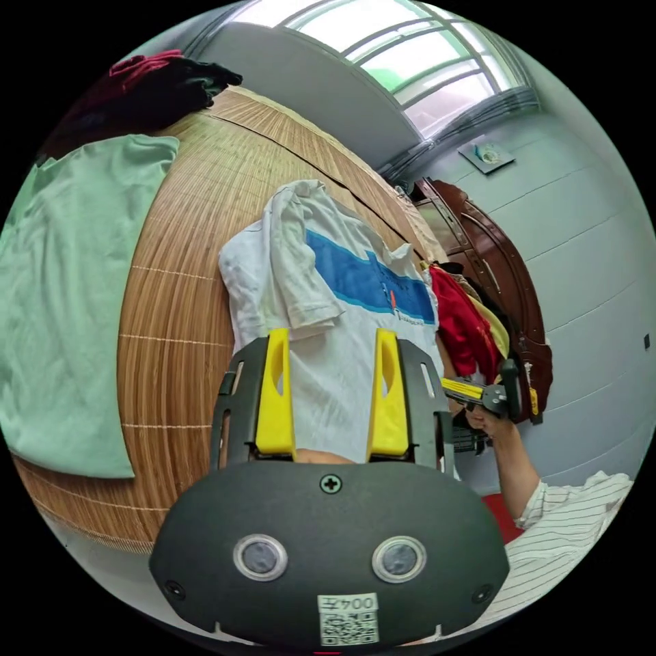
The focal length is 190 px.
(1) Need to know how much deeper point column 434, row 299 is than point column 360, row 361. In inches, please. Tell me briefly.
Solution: About 13.9 inches further away.
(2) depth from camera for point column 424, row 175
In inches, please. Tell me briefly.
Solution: Somewhere near 76.0 inches.
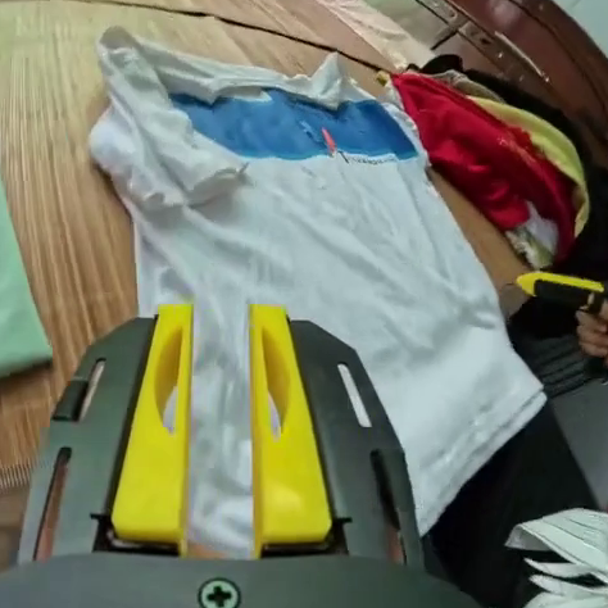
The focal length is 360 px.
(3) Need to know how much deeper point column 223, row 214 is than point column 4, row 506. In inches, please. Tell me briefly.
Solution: About 8.6 inches further away.
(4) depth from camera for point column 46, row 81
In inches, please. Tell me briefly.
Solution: Somewhere near 14.7 inches.
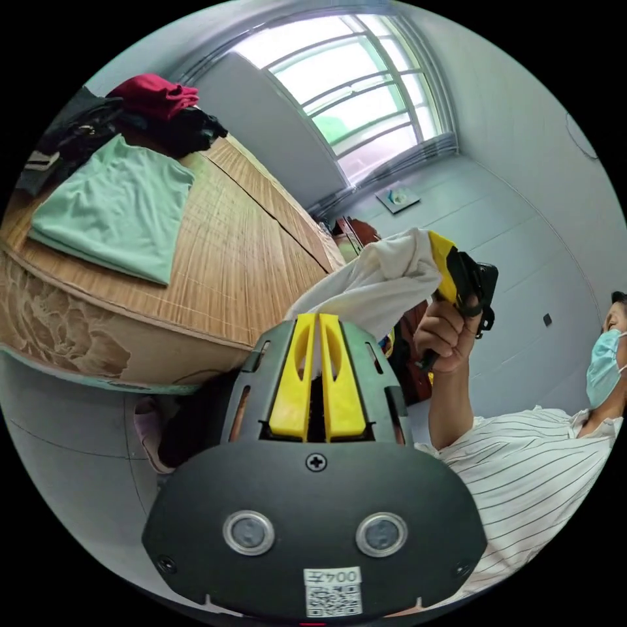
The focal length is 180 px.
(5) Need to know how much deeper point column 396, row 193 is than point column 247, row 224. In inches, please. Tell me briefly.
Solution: About 70.0 inches further away.
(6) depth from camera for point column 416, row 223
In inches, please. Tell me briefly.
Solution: Somewhere near 86.9 inches.
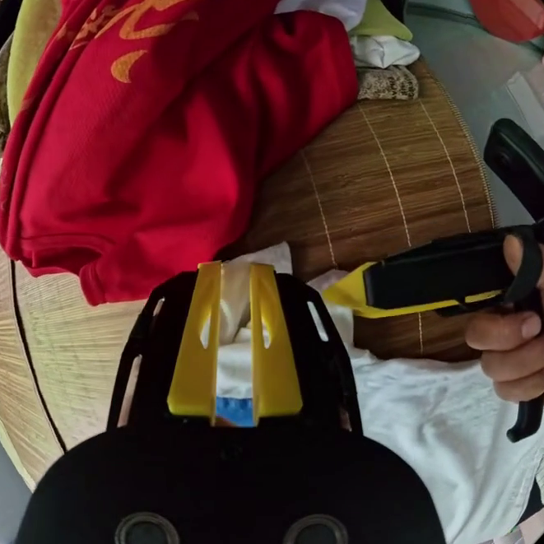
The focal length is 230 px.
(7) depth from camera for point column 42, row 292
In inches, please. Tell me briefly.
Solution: Somewhere near 13.0 inches.
